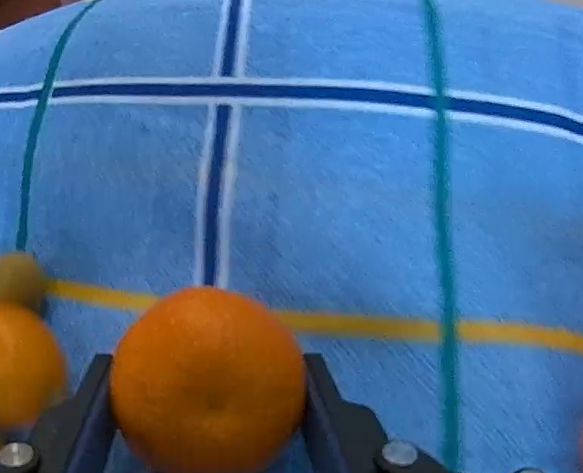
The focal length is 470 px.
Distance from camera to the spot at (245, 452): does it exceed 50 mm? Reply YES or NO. YES
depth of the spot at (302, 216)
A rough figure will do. about 150 mm
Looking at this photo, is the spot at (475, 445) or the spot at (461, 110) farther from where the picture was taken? the spot at (461, 110)
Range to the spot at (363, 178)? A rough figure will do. about 152 mm
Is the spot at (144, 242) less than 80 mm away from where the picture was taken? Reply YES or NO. NO
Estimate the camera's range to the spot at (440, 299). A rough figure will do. about 137 mm
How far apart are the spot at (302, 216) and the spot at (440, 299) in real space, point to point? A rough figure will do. about 51 mm
